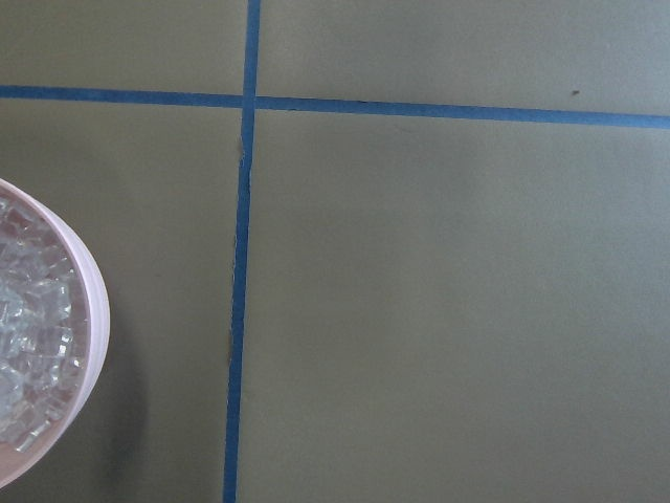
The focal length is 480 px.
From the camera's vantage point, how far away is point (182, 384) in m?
0.374

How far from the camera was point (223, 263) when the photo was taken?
0.378 meters

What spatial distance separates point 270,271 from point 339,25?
0.667 feet

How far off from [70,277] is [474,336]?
29.5 centimetres

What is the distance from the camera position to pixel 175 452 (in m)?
0.372

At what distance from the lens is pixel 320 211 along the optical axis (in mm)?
381

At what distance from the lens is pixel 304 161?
1.253ft

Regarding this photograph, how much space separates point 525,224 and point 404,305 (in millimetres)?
115

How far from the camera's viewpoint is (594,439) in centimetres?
38.1

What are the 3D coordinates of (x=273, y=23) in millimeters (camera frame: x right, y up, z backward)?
(-50, 180, -384)

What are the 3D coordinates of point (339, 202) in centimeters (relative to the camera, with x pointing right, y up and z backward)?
(0.3, 3.7, -38.2)

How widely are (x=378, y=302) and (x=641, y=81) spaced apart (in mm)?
278

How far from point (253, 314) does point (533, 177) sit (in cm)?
24.6

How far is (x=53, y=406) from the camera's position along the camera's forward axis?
0.321 m

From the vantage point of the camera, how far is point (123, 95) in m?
0.380

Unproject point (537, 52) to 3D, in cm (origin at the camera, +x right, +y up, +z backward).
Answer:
(16.2, 15.8, -38.9)

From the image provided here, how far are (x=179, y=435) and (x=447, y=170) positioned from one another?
29.4 centimetres

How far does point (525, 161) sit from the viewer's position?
0.386 m
